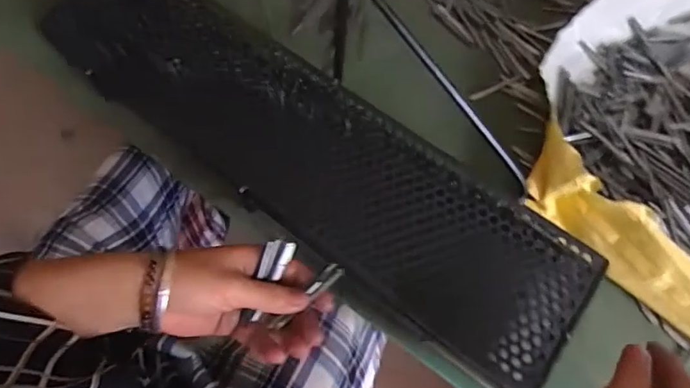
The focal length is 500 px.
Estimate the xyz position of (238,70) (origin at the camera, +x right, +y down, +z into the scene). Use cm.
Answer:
(-10.9, -12.6, 50.4)

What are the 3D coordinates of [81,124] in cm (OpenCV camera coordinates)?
(-68.0, -18.1, 126.6)

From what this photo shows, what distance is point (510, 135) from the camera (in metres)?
0.577

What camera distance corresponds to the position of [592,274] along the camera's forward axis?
1.468 feet

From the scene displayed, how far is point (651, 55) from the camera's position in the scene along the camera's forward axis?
1.972 feet

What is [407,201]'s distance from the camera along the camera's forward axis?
0.463 meters

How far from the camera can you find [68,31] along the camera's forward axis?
0.549 metres

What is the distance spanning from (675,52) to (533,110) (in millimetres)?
202

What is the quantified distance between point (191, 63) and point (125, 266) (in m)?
0.236

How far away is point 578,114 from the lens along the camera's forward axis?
547mm

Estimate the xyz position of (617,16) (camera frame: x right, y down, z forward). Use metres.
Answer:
(0.316, -0.205, 0.581)

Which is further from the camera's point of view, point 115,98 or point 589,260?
point 115,98

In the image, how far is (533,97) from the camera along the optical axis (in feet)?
1.918

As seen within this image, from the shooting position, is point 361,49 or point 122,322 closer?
point 122,322

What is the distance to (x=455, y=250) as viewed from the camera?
454 mm

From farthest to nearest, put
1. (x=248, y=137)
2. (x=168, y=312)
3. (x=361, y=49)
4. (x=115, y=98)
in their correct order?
(x=361, y=49)
(x=115, y=98)
(x=248, y=137)
(x=168, y=312)

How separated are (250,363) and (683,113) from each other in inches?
21.40

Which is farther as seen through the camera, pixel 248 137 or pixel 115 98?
pixel 115 98

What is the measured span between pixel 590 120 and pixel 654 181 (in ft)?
0.285

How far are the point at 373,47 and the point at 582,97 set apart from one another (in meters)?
0.245

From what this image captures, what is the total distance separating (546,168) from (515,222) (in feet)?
0.244

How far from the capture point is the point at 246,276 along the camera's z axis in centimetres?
37.5

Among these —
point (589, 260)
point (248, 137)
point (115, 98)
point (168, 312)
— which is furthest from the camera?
point (115, 98)
